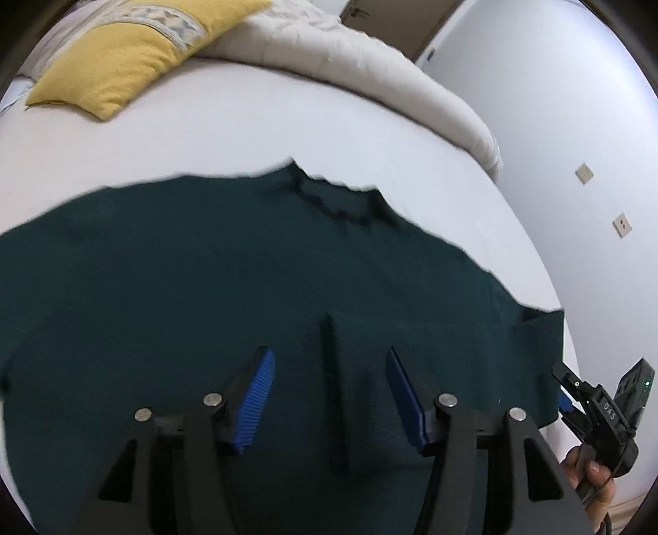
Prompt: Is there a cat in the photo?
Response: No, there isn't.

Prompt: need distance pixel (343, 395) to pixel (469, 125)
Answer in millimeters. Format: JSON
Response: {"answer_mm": 692}

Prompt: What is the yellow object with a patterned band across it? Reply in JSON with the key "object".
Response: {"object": "pillow"}

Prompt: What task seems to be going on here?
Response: Folding a garment

